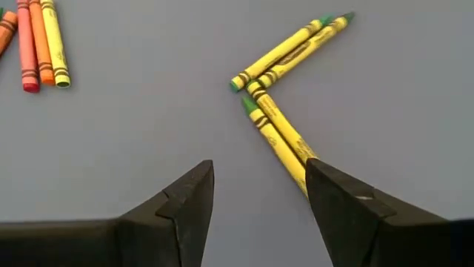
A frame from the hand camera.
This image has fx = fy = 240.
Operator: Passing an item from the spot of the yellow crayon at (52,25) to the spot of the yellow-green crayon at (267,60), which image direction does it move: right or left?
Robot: right
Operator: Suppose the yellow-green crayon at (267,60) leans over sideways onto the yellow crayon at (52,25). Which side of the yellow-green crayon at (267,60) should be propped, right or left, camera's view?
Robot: left
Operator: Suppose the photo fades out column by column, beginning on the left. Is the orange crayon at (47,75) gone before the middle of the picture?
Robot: yes
